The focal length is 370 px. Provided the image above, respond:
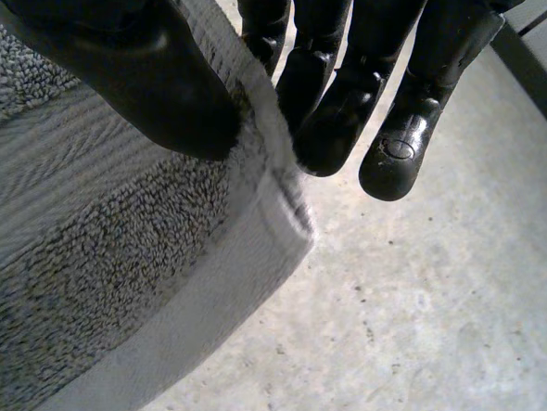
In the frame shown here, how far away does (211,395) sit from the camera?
0.506m

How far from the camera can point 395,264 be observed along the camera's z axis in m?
0.691

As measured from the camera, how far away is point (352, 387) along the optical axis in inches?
22.57

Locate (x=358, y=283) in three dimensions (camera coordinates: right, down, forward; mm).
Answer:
(149, 137, 647)

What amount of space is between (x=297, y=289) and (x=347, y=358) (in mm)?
134

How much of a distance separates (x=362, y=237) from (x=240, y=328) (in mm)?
285

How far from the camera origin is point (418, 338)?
2.124 feet

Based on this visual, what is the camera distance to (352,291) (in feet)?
2.088

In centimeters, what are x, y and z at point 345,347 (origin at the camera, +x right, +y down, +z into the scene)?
(11.6, 23.0, 59.4)

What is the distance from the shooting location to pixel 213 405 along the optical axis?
502mm

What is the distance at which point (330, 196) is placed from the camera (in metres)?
0.697

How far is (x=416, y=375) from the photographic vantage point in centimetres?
61.8

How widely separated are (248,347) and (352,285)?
8.35 inches

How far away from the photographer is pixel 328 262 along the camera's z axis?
0.642m

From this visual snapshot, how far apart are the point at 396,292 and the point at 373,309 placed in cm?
6.3

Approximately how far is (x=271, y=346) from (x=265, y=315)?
45 millimetres

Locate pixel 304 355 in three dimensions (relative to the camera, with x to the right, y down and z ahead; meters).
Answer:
(0.048, 0.232, 0.567)

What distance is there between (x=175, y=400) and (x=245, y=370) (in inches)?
4.00
